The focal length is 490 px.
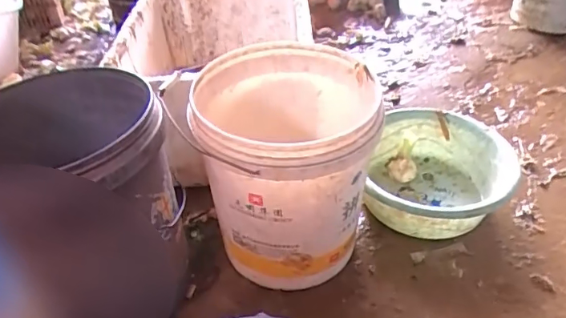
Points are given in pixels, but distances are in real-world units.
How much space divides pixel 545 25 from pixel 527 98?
0.381m

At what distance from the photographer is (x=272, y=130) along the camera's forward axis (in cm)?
99.1

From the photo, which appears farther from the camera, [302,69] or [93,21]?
[93,21]

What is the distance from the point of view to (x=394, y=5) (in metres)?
2.236

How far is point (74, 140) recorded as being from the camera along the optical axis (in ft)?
2.870

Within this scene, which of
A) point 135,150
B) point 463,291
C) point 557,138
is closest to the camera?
point 135,150

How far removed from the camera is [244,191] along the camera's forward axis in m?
0.741

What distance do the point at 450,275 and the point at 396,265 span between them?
0.338 feet

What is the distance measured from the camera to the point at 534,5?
164.4cm

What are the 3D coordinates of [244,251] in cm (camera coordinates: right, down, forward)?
(-7.0, 16.7, 88.2)

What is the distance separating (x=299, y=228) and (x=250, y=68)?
0.322 m

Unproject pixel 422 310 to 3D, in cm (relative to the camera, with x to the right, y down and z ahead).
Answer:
(24.9, 27.1, 87.6)

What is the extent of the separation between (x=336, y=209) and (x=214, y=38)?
37.31 inches

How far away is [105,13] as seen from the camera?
6.941 feet

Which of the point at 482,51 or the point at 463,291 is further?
the point at 482,51

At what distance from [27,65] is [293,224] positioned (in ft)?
4.539

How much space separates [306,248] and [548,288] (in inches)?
18.34

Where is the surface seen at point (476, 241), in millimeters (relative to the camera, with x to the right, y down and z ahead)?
(393, 168, 995)

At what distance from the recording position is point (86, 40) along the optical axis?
1949 mm

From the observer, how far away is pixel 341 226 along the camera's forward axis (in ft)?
2.722

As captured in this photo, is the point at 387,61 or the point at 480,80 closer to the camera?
the point at 480,80

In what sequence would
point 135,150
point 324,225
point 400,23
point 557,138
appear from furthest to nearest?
point 400,23
point 557,138
point 324,225
point 135,150

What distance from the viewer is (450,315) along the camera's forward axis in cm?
86.4
